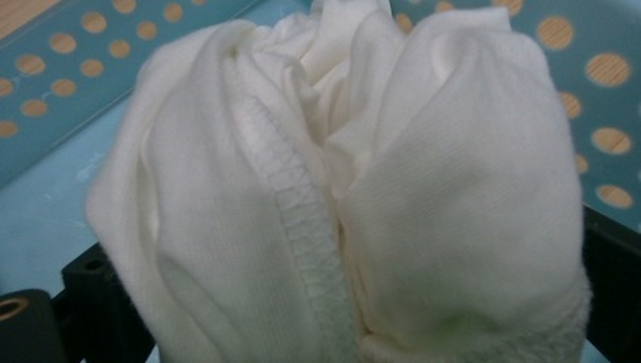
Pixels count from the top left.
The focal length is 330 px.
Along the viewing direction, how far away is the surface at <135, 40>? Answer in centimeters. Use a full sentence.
The estimated depth of the surface at <135, 40> from the camera is 15.2 centimeters.
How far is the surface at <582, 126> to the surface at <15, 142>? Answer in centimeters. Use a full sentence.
The straight-line distance between the surface at <582, 126> and the surface at <15, 142> is 22.1 centimeters.
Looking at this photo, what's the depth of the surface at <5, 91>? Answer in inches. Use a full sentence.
The camera sees the surface at <5, 91> at a depth of 5.2 inches.
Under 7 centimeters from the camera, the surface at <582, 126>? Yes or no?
No
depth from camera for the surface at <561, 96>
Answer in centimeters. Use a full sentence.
The camera sees the surface at <561, 96> at a depth of 9.2 centimeters.
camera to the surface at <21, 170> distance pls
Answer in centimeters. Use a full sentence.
The surface at <21, 170> is at a depth of 15.8 centimeters.
